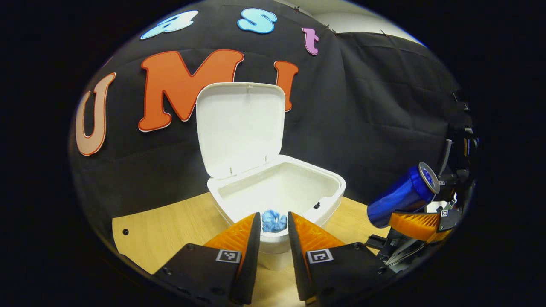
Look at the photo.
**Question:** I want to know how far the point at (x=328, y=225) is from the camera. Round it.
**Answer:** Approximately 0.39m

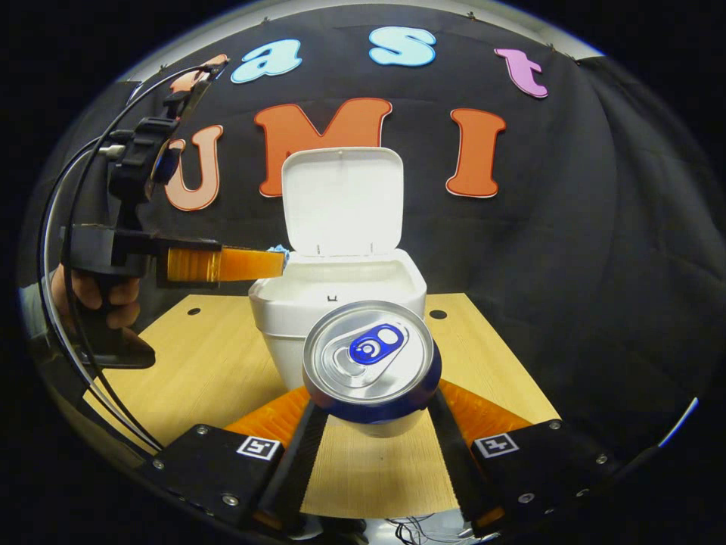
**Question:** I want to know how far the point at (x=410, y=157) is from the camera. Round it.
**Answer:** Approximately 0.52m

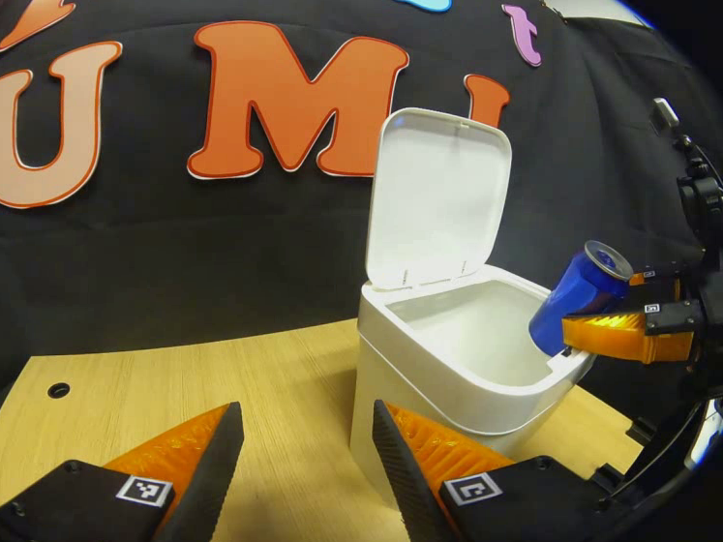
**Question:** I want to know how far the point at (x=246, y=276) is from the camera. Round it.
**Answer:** Approximately 0.53m

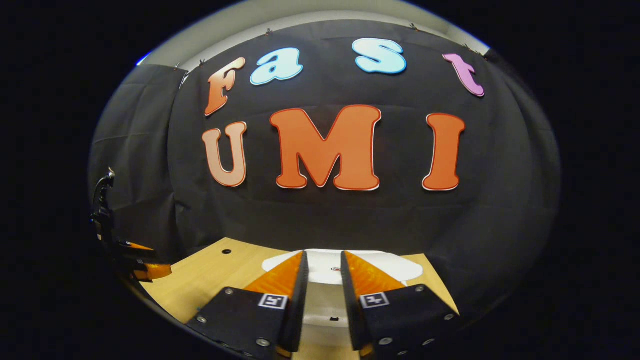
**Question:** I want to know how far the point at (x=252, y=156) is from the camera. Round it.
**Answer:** Approximately 0.54m

